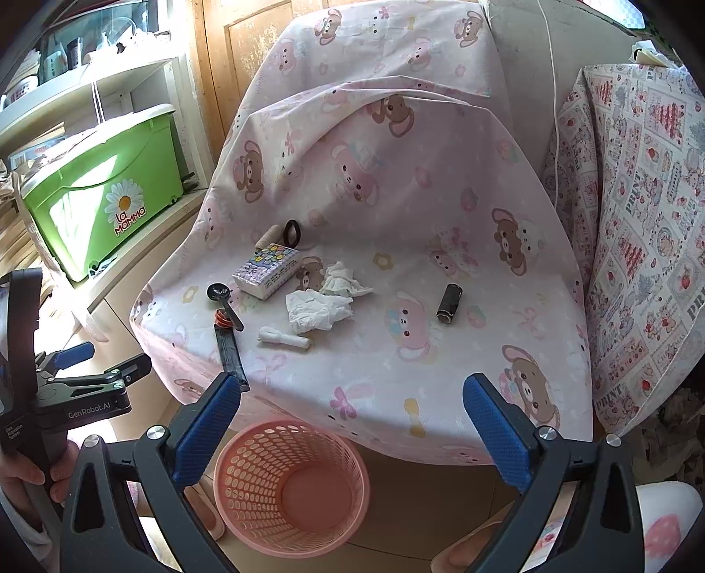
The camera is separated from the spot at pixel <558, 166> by 325 mm.
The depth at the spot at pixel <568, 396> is 174 mm.
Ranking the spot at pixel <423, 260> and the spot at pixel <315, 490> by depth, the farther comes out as the spot at pixel <315, 490>.
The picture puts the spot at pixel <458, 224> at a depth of 312 mm.
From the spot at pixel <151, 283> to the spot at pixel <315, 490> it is 523 mm.
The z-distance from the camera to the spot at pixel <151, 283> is 325 mm.
